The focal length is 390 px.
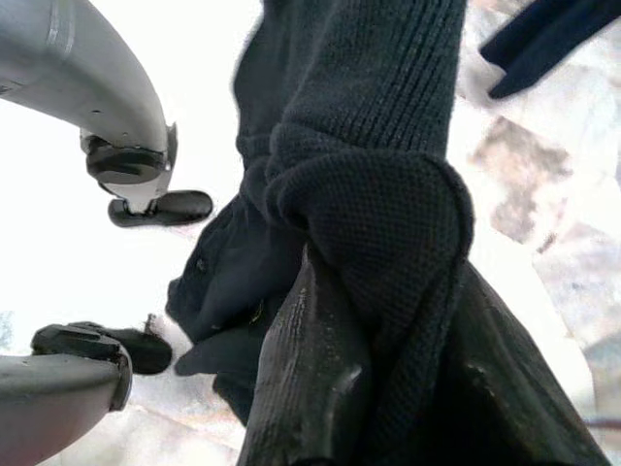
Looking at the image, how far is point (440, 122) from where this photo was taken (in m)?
0.068

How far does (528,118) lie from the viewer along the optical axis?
3.321ft

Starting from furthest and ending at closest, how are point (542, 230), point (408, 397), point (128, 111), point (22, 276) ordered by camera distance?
point (542, 230)
point (22, 276)
point (128, 111)
point (408, 397)

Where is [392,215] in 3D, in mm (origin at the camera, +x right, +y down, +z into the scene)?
(12, -2, 59)

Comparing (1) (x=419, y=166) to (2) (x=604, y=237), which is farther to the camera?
(2) (x=604, y=237)

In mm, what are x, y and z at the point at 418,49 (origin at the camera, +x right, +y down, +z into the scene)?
(18, -30, 66)

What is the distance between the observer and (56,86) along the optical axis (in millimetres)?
253

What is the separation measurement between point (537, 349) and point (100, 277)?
0.785 m

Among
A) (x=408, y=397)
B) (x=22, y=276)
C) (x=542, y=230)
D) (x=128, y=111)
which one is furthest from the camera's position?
(x=542, y=230)

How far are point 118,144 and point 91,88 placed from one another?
10.1cm

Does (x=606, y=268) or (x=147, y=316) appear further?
(x=606, y=268)

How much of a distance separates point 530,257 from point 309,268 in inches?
39.40

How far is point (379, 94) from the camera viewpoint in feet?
0.223

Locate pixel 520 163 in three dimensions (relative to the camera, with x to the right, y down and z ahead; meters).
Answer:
(0.516, -0.160, 0.977)

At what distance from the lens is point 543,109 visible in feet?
3.376

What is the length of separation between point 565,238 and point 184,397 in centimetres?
92.4

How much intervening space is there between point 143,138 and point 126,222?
408mm

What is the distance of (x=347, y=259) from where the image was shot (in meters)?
0.066

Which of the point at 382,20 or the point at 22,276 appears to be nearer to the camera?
the point at 382,20

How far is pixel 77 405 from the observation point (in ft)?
1.058

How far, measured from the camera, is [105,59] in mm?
268

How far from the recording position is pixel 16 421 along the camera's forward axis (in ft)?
0.847

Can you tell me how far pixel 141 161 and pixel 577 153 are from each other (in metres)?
1.069
